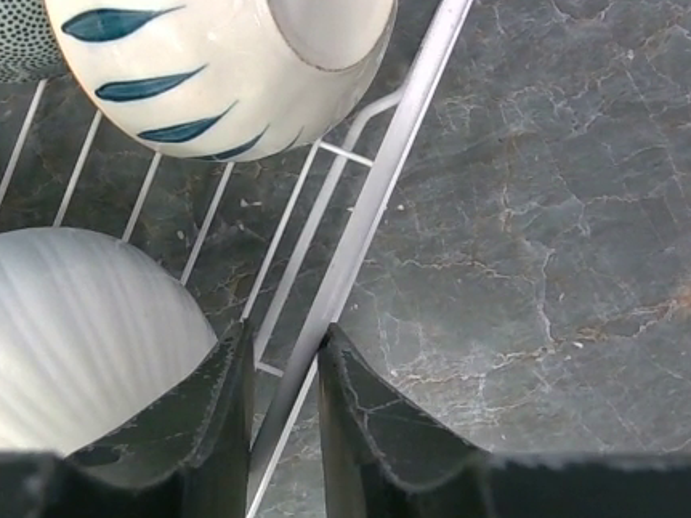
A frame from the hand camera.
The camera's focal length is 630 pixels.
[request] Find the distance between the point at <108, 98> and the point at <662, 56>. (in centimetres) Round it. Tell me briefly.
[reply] Somewhere around 23 centimeters.
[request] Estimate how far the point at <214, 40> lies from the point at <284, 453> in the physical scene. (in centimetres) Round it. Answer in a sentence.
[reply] They're about 19 centimeters apart.
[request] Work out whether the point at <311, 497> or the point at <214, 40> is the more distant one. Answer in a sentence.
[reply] My answer is the point at <311, 497>.
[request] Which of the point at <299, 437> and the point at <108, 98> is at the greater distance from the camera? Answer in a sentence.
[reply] That would be the point at <299, 437>.
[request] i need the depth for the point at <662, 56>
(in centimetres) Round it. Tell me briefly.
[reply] 28 centimeters from the camera.
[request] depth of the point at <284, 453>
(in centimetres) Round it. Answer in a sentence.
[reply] I'd say 27 centimeters.
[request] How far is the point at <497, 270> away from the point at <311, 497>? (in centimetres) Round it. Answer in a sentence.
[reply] The distance is about 13 centimeters.
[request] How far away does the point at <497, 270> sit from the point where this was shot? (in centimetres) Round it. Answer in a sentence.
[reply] It's roughly 28 centimeters from the lens.
